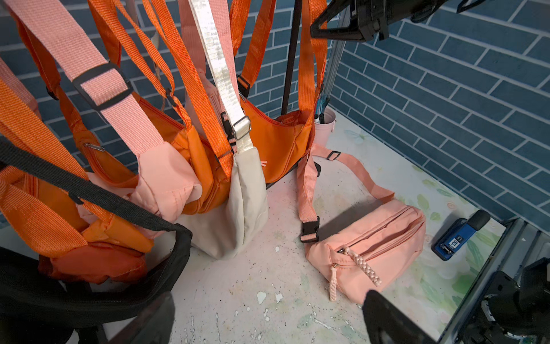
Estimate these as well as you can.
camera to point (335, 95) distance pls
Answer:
Roughly 83.9 cm from the viewpoint.
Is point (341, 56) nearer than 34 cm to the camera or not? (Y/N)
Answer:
N.
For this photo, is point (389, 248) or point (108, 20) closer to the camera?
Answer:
Point (108, 20) is closer.
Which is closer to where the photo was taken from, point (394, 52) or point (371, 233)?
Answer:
Point (371, 233) is closer to the camera.
